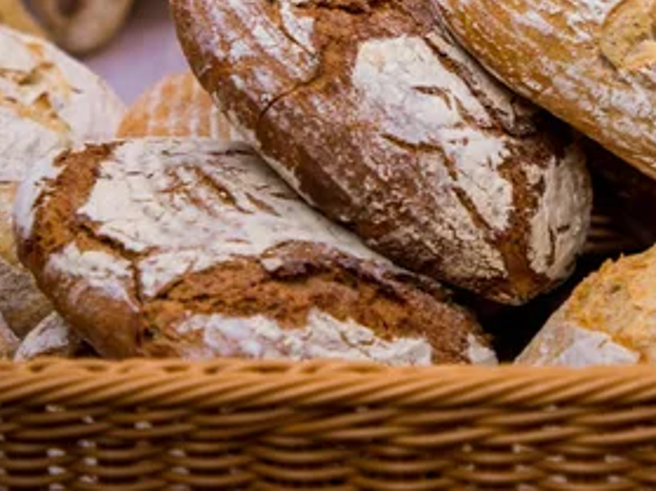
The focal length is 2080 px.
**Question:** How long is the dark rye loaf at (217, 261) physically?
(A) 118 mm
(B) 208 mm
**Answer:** B

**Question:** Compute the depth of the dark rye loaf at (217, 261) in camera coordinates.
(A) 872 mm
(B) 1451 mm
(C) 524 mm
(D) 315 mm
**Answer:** A

